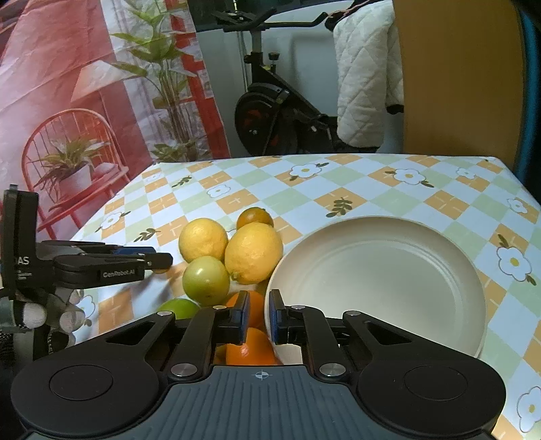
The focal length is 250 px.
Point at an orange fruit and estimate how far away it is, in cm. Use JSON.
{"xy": [256, 352], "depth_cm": 17.2}
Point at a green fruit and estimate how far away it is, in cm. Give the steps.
Location: (205, 278)
Edge pixels: (186, 267), (227, 293)
Size in pixels = √((227 - 186)² + (293 - 267)²) = 49 px
True size ≈ 4.8 cm
Depth = focal length · true size / size in pixels = 250 · 4.8 / 49 = 24.5 cm
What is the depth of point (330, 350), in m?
0.07
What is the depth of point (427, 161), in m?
0.38
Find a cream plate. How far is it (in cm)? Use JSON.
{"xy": [393, 269], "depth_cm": 22.4}
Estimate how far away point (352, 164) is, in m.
0.42
